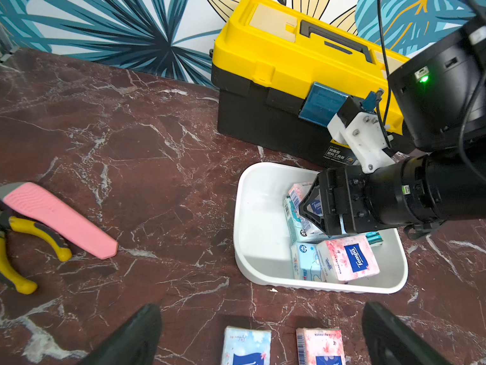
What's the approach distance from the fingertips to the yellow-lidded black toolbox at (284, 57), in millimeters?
278 mm.
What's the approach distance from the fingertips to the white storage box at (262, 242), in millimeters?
194 mm.
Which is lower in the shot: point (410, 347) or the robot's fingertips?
Point (410, 347).
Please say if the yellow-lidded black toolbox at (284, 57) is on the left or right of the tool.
Right.
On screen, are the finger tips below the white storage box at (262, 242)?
Yes.
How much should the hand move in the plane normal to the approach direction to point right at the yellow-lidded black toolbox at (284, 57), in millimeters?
Right by 32 mm; up by 107 mm.
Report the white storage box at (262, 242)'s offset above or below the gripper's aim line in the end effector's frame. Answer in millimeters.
Down by 124 mm.
